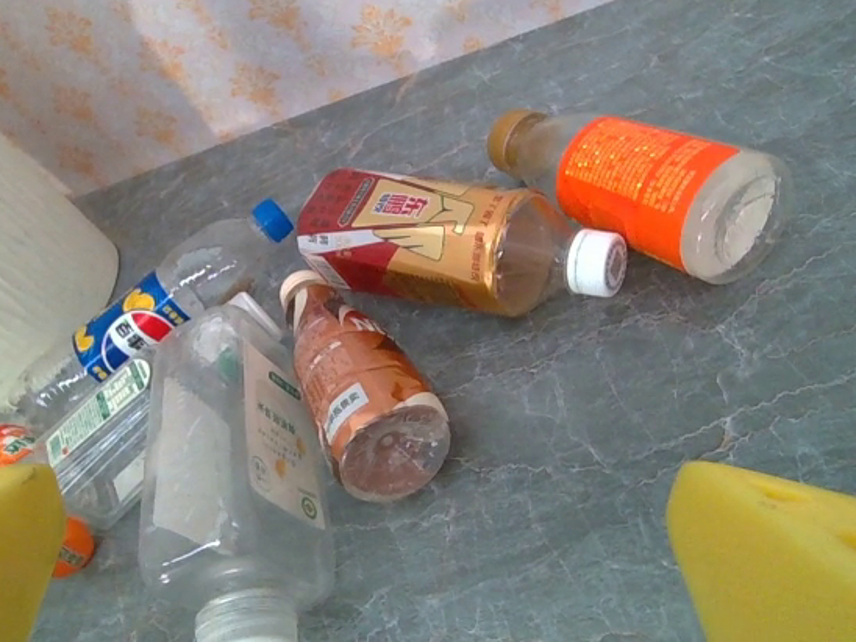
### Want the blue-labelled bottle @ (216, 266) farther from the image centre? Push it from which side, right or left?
Right

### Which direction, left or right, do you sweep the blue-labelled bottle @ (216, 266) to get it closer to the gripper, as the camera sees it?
Right

